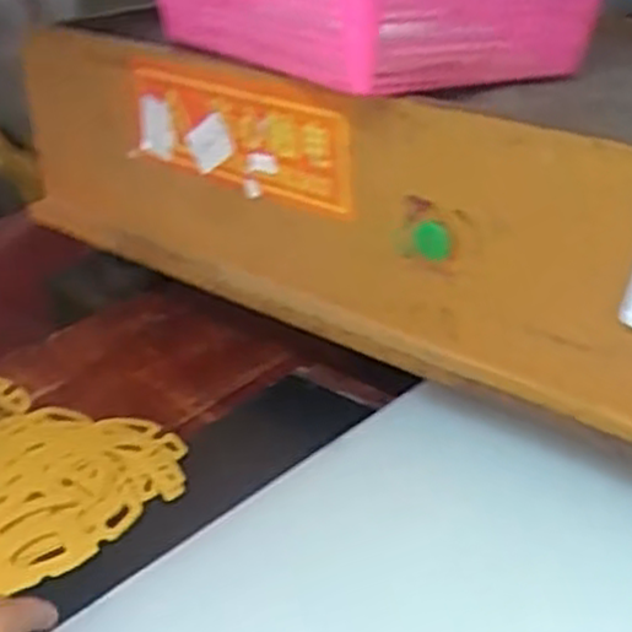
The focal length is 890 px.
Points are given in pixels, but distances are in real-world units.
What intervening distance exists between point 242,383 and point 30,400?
254 millimetres

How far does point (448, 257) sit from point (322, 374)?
0.943 ft

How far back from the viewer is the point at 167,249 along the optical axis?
1258mm

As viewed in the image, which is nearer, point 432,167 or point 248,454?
point 432,167

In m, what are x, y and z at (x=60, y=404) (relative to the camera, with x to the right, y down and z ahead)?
(-0.301, 0.104, 1.095)

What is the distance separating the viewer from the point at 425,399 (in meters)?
0.941

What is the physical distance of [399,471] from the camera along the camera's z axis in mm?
892

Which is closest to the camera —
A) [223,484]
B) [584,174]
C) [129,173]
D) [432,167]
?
[584,174]

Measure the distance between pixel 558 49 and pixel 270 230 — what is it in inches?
15.60

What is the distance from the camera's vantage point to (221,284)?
3.698 feet

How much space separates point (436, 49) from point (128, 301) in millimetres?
648

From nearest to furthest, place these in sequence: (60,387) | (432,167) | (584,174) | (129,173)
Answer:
(584,174)
(432,167)
(60,387)
(129,173)

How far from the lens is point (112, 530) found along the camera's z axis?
0.883 metres

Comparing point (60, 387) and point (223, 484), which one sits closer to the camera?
point (223, 484)

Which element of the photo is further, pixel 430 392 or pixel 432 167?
pixel 430 392

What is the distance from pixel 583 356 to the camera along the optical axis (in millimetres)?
794

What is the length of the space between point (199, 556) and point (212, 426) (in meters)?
0.236

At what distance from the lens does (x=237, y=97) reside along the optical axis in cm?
101.7

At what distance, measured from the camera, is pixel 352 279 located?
39.95 inches

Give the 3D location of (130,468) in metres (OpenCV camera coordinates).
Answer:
(-0.192, 0.158, 0.959)

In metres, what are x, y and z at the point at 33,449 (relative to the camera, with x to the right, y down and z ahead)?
(-0.293, 0.139, 0.967)

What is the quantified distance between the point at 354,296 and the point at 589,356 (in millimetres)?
320

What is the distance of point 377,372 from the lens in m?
1.112
